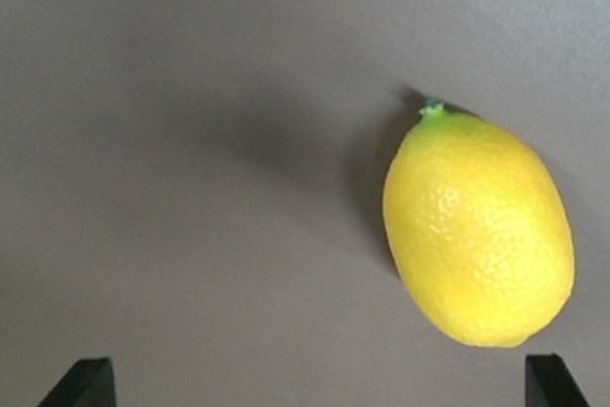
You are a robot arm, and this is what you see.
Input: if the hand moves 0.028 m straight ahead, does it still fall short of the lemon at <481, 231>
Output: Yep.
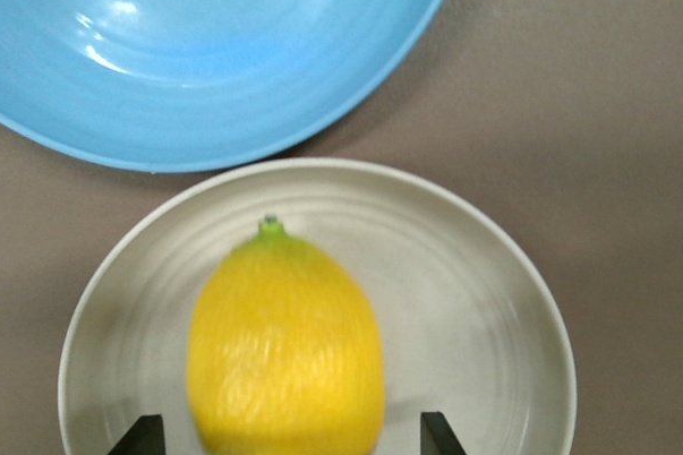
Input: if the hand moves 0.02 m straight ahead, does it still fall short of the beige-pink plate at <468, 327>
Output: Nope.
